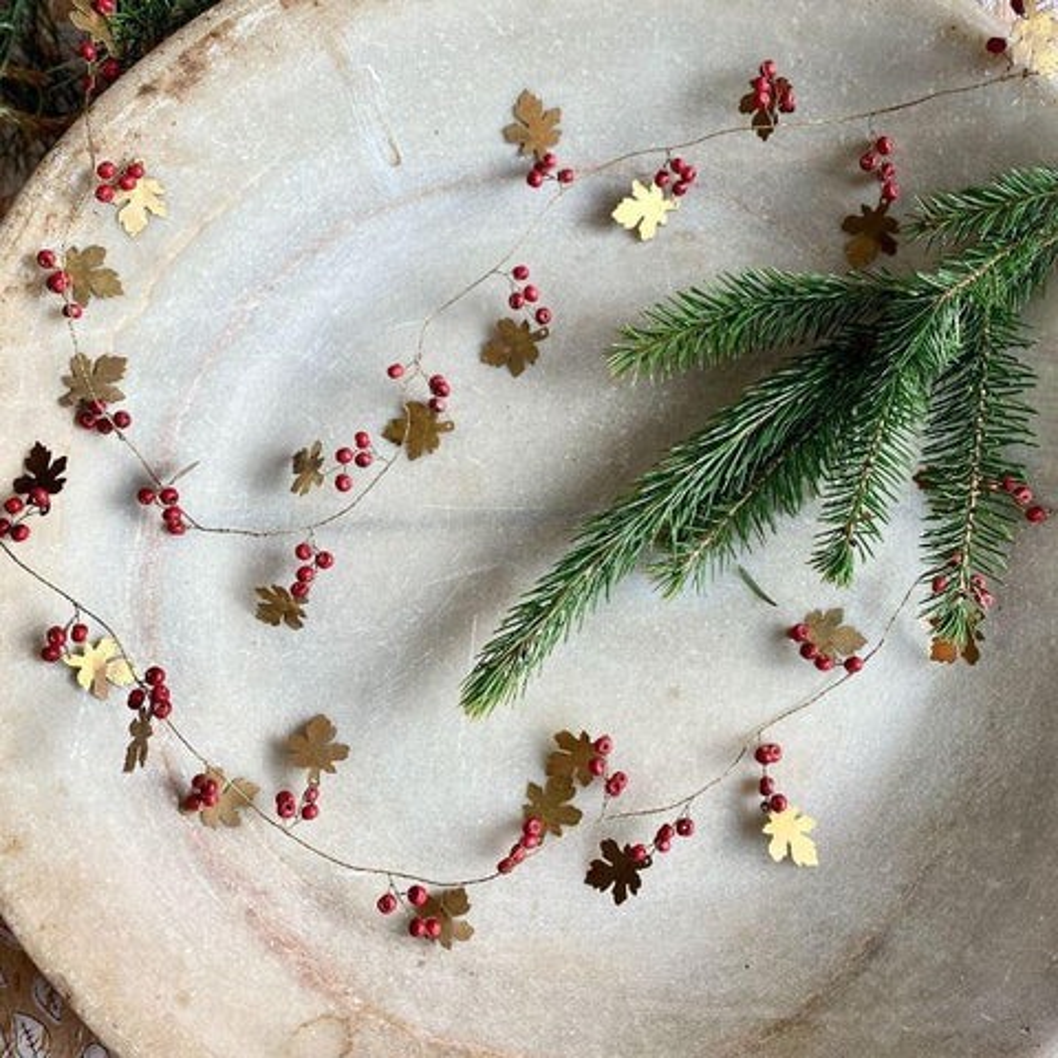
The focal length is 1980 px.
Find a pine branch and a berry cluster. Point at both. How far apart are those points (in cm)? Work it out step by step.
Pine branch: pixel (973, 472), depth ≈ 85.2 cm
Berry cluster: pixel (821, 655), depth ≈ 91.7 cm
Difference in the image plane ≈ 10.0 cm
Depth difference = 91.7 − 85.2 = 6.5 cm
Straight-line distance = √(difference in the image plane² + depth difference²) = √(10.0² + 6.5²) = 11.9 cm
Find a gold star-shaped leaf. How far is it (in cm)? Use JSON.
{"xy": [100, 668], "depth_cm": 90.1}
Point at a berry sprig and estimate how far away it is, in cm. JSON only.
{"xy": [768, 100], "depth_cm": 89.1}
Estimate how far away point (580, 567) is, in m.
0.867
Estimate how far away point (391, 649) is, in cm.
92.8
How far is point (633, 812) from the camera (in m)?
0.933
